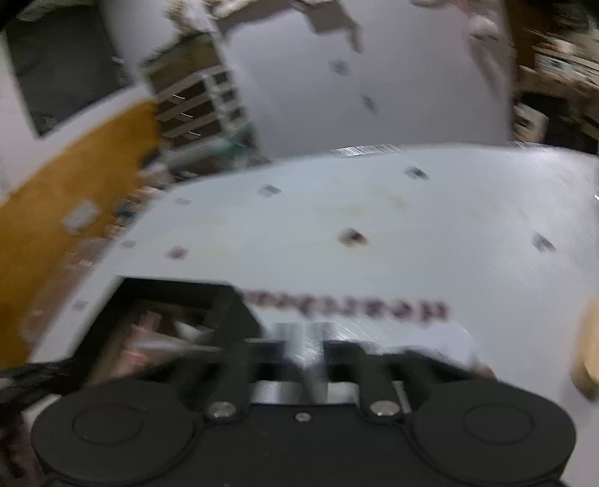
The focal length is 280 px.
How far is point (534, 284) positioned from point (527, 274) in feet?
0.05

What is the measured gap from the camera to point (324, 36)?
80.2 cm

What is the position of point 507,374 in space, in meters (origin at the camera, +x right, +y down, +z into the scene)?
(0.156, 0.089, 0.160)

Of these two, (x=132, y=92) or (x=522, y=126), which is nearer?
(x=522, y=126)

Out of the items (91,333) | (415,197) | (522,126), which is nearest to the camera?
(91,333)

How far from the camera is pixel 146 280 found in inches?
10.87

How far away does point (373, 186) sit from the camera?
1.313 feet

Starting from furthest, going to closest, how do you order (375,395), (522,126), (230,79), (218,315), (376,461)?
1. (230,79)
2. (522,126)
3. (218,315)
4. (375,395)
5. (376,461)

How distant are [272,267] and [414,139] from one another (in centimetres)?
95.2

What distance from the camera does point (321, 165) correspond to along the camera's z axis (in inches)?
19.82

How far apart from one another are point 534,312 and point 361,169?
1.139ft

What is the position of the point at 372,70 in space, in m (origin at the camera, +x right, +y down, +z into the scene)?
(0.252, -0.716, 0.855)

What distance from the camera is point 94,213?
97.6cm

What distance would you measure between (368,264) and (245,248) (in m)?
0.18

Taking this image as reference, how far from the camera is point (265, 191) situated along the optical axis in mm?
493

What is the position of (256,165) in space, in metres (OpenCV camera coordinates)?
(-0.224, -0.436, 1.215)

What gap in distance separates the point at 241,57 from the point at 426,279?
118.8 cm

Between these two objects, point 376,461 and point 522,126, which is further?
point 522,126

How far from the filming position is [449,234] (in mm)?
285

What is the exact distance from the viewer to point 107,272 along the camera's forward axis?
0.48 m

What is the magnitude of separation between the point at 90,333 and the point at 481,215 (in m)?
0.49

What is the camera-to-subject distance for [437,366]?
75 millimetres

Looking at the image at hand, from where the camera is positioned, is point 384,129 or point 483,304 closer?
point 483,304
